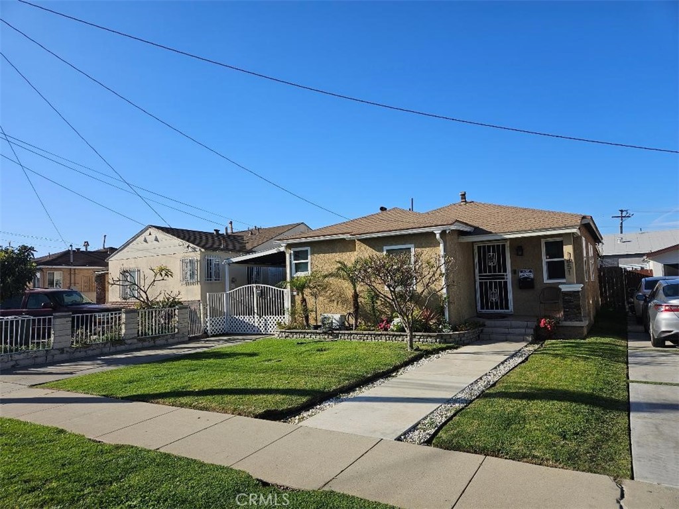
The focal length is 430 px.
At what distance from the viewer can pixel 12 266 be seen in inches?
631

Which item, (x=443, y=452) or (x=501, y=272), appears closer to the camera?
(x=443, y=452)

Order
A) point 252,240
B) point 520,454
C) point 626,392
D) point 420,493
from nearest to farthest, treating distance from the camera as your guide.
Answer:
point 420,493, point 520,454, point 626,392, point 252,240

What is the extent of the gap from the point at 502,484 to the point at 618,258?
133 feet

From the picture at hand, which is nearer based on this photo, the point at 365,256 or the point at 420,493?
the point at 420,493

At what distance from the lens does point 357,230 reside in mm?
14133

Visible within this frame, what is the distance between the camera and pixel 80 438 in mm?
5137

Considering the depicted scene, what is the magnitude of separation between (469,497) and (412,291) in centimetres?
781

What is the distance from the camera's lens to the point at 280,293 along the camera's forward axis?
15742mm

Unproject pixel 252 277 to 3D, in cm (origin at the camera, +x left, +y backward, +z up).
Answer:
(445, -2220, -118)

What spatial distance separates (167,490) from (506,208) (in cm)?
1451

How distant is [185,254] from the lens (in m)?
21.0

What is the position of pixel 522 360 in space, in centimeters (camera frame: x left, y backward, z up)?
(-380, -895, -221)

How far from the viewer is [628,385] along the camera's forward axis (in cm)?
678

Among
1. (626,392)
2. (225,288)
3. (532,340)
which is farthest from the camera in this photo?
(225,288)

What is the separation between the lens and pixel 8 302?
1533 centimetres

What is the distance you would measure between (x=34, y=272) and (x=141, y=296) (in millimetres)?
5002

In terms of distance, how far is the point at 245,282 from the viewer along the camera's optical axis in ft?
72.3

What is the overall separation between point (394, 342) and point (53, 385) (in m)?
7.73

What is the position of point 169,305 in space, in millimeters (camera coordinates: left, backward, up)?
(6627, -16828, -1977)

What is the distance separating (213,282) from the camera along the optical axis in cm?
2078

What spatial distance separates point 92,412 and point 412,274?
759cm
